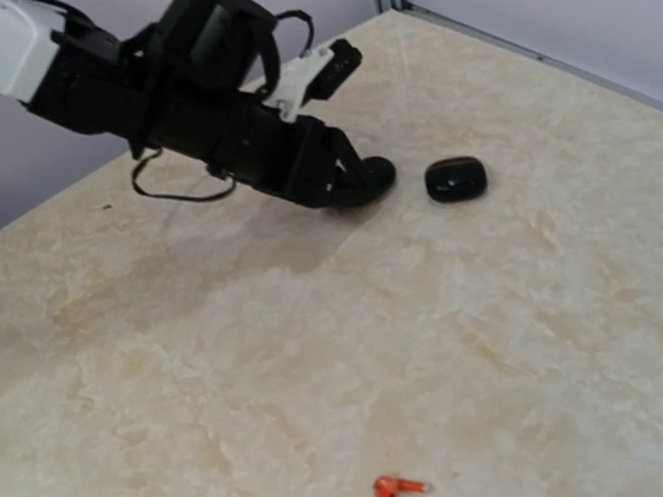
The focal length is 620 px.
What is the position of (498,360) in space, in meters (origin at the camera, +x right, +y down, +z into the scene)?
(0.115, 0.077, 0.422)

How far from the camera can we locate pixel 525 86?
65.3 cm

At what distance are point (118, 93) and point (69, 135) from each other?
1.284 feet

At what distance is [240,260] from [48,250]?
0.778 feet

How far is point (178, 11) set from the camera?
0.395 m

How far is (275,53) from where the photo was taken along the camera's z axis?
0.437 m

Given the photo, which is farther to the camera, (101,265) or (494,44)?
(494,44)

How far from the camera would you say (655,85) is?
0.607 metres

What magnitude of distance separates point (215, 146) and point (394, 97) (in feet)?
0.973

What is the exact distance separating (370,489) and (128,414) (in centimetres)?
19.9

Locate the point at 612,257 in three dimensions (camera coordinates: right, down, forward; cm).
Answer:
(21.7, 0.6, 46.2)

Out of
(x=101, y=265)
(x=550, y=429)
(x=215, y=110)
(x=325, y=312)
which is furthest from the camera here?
(x=101, y=265)

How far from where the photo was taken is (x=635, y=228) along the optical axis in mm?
477

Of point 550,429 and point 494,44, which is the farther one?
point 494,44

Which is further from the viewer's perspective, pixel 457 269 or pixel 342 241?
pixel 342 241

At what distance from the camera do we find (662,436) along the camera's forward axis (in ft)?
1.160

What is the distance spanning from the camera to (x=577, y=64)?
68.4 cm

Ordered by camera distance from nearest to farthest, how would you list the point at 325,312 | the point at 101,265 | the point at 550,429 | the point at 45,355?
the point at 550,429, the point at 325,312, the point at 45,355, the point at 101,265

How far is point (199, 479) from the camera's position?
0.403m

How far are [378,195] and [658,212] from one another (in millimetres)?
240

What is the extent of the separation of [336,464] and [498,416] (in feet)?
0.358

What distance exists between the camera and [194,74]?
1.349 feet

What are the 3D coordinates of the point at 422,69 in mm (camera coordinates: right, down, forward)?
(108, -212, 723)
